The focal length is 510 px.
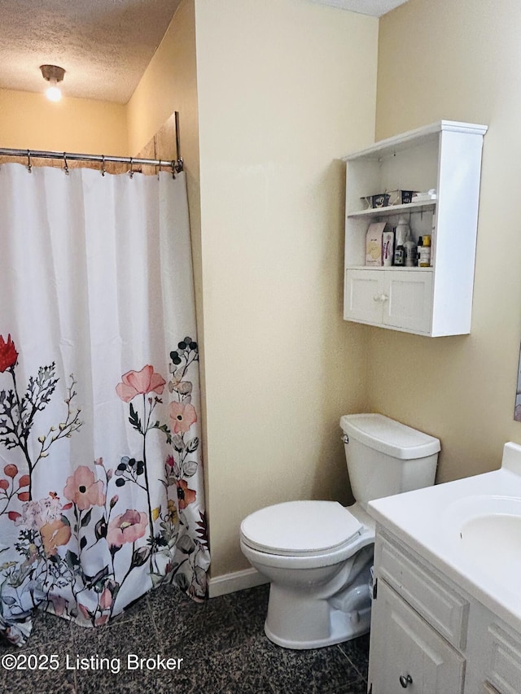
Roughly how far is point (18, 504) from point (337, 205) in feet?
5.88

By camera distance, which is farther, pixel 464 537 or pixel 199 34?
pixel 199 34

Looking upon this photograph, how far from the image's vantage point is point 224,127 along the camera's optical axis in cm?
192

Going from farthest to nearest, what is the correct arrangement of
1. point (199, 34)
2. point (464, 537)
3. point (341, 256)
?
point (341, 256)
point (199, 34)
point (464, 537)

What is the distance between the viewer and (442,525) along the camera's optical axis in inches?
51.3

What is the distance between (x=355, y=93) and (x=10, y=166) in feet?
4.57

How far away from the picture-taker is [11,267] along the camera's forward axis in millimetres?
1876

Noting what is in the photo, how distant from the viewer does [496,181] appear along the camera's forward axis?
1.62 metres

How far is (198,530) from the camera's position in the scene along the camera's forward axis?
7.04 feet

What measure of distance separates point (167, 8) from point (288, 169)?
803 millimetres

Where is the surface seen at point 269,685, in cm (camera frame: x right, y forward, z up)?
(3, 173, -116)

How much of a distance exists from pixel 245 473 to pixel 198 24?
1.75m

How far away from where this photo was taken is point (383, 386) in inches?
88.3

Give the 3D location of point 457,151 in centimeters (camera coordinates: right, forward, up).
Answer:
(63, 162, 62)

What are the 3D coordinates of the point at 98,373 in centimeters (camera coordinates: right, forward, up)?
(-65, 201, -10)

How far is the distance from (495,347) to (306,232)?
34.7 inches

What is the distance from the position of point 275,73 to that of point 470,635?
6.39ft

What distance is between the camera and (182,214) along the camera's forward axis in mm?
2055

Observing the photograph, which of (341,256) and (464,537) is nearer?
(464,537)

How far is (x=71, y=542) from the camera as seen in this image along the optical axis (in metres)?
2.09

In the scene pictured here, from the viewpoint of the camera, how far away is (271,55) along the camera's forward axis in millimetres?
1955

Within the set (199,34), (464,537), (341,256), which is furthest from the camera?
(341,256)
